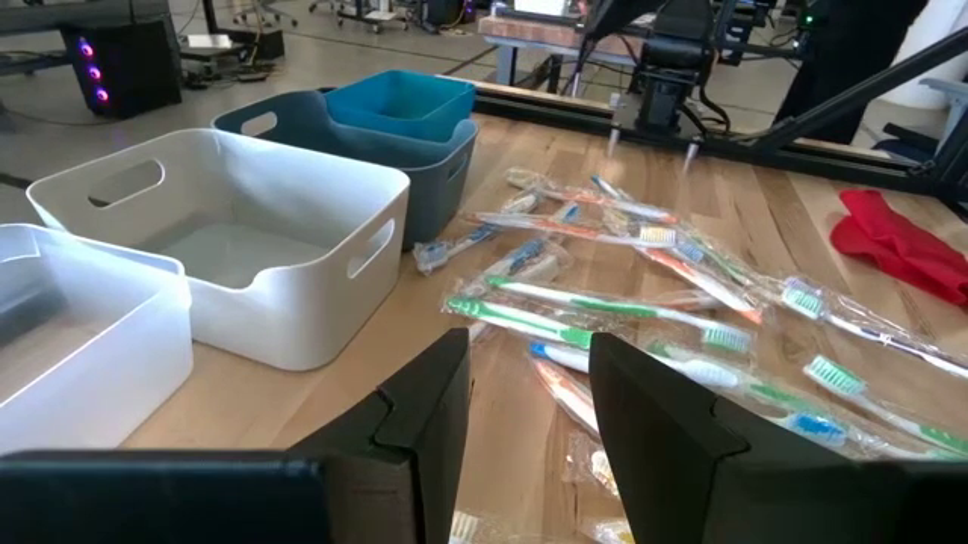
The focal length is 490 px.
Closer to the TCP: the white bin at x=277, y=216 or the toothbrush at x=838, y=380? Format: JSON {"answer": "toothbrush"}
